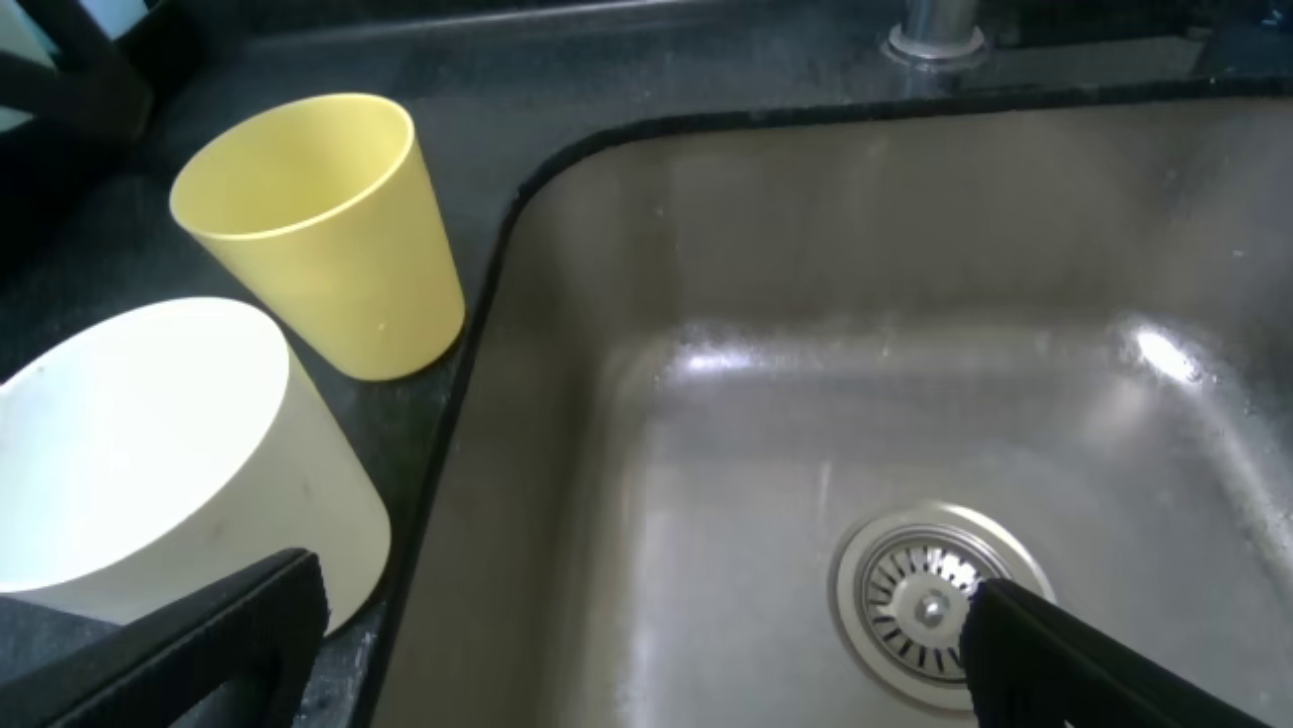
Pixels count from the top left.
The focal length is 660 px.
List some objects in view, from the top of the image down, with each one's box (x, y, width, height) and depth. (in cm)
yellow cup: [170, 93, 295, 287]; 25.1 cm
metal sink: [376, 99, 917, 629]; 47.4 cm
white cup: [0, 297, 390, 336]; 14.3 cm
sink drain strainer: [832, 504, 221, 206]; 37.8 cm

